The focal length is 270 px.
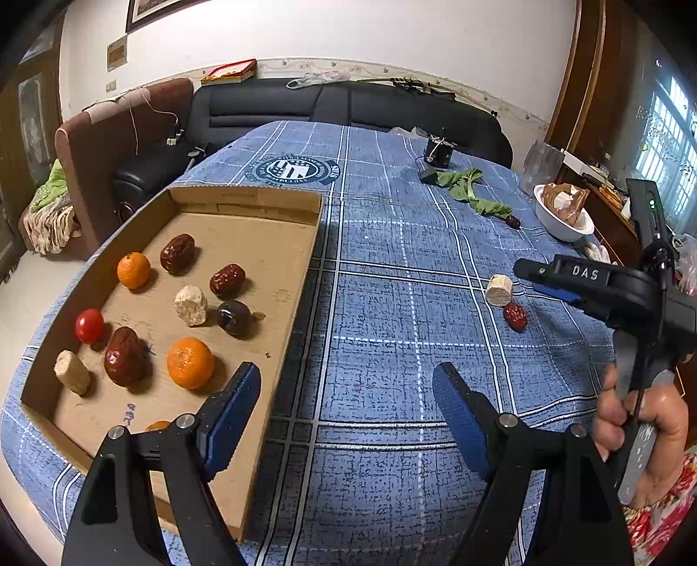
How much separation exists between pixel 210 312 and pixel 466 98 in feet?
5.322

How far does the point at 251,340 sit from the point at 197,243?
5.49 inches

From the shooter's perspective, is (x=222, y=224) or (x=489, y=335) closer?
(x=489, y=335)

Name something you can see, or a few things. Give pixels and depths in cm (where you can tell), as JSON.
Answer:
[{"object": "shallow cardboard tray", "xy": [244, 203], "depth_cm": 28.0}, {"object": "cherry tomato", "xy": [89, 325]}]

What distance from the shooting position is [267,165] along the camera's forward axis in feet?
1.333

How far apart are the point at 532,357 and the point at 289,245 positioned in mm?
268

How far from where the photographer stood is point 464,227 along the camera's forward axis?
33.6 centimetres

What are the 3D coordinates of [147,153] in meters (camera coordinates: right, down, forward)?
(-1.094, -0.765, 1.006)

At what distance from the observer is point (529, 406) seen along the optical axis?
0.570 feet

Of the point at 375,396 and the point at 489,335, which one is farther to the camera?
the point at 489,335

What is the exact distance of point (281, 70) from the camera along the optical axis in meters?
1.143

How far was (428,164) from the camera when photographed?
49.9 centimetres

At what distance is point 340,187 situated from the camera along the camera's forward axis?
37.1cm

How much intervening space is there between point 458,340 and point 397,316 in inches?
2.31

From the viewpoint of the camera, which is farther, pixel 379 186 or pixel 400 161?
pixel 400 161

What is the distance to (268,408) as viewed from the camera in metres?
0.127

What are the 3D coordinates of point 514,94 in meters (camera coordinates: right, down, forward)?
(0.984, -1.172, 1.013)

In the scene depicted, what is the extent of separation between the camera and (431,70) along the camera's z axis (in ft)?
3.452
